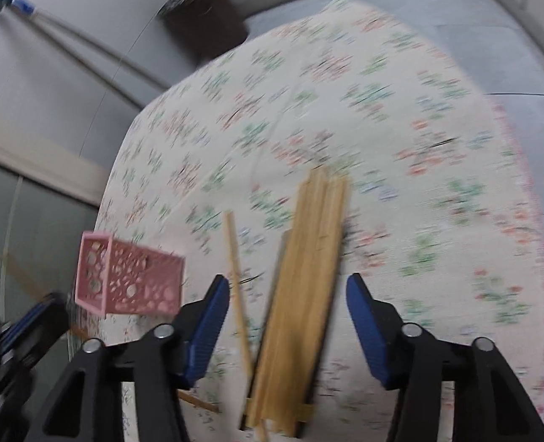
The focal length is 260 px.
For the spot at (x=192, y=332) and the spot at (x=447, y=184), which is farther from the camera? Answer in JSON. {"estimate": "spot at (x=447, y=184)"}
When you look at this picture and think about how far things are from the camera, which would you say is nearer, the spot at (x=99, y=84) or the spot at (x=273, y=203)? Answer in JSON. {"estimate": "spot at (x=273, y=203)"}
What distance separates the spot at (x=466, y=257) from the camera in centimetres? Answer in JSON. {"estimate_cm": 15.5}
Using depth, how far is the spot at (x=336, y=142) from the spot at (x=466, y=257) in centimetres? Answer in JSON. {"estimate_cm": 15.2}
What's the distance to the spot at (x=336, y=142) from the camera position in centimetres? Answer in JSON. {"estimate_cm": 22.7}
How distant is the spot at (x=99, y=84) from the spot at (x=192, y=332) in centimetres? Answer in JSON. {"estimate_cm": 76.7}
